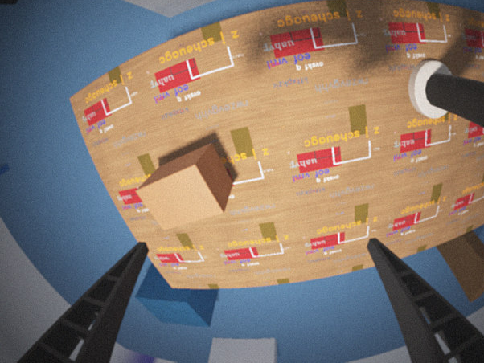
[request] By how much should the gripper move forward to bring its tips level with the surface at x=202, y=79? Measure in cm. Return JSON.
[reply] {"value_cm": 24}
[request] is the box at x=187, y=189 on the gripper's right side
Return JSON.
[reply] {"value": false}
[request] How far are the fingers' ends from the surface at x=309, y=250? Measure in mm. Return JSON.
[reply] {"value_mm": 353}
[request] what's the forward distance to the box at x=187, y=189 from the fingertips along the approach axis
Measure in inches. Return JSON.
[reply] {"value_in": 6}
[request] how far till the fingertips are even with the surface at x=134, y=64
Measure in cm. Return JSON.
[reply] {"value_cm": 25}
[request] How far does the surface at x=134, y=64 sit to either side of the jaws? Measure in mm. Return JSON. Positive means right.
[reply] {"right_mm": -183}
